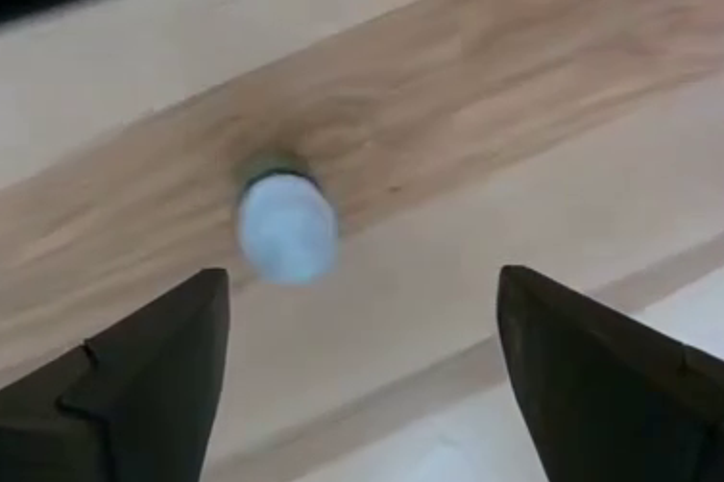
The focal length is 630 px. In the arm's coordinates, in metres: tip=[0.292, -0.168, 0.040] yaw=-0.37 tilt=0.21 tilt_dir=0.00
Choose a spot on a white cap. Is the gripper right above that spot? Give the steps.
White cap: pixel (289, 219)
Where the gripper would land: (314, 215)
Error right in the picture: about -0.012 m
Error up in the picture: about 0.011 m
Picture right, in the arm's axes = (cos(yaw), sin(yaw)) = (cos(-0.37), sin(-0.37)) = (0.932, -0.362)
Picture up, in the arm's axes = (-sin(yaw), cos(yaw)) = (0.362, 0.932)
Move = error right * picture right + error up * picture up = -0.012 * (0.932, -0.362) + 0.011 * (0.362, 0.932) = (-0.007, 0.015) m
Target = tip + move = (0.292, -0.168) + (-0.007, 0.015) = (0.285, -0.153) m
Length of the move = sqrt((-0.007)^2 + 0.015^2) = 0.017 m
Lined up (within 0.02 m)? 0.017 < 0.02, so yes
